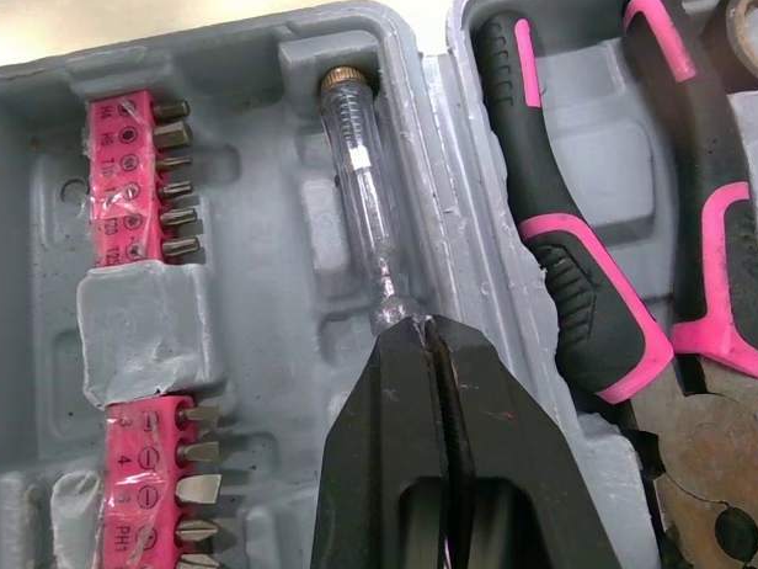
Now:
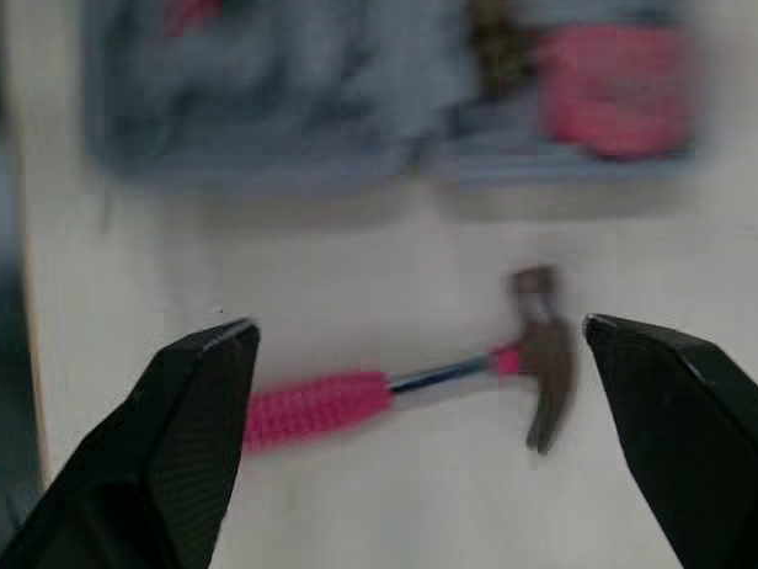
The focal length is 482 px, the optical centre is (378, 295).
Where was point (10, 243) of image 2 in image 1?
out of view
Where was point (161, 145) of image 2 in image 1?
out of view
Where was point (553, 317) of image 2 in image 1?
out of view
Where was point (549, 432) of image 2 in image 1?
out of view
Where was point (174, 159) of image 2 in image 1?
out of view
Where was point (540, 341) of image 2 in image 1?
out of view
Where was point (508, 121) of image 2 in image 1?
out of view
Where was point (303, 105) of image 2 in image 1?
out of view
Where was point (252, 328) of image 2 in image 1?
on the gripper
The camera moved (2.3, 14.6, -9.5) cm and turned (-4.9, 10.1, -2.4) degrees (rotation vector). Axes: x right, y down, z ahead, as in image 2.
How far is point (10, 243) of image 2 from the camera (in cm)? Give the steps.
In image 1: out of view, so can't triangulate
Depth ≈ 18.6 cm
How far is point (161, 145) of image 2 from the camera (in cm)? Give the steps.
In image 1: out of view, so can't triangulate
Depth ≈ 18.5 cm
